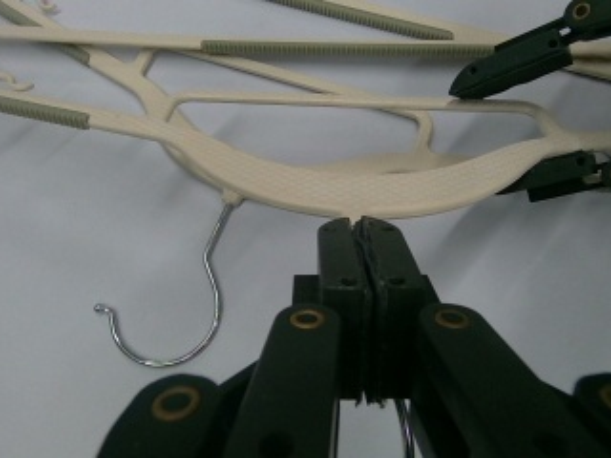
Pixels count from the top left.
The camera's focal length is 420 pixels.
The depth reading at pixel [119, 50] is 22.2 cm.
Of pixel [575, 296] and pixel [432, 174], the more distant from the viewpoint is pixel [575, 296].
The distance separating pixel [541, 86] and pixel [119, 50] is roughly 22.0 cm.
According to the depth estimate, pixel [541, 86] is 20.5 cm from the camera.
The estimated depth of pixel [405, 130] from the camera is 19.9 cm.
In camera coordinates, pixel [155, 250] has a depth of 18.6 cm.
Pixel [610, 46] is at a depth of 20.3 cm.
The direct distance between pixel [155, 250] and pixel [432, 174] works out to 12.6 cm.
